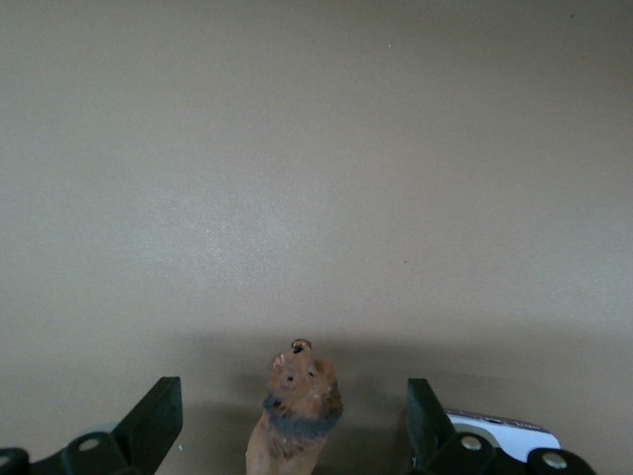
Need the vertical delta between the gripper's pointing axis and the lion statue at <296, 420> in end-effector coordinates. 0.9 cm down
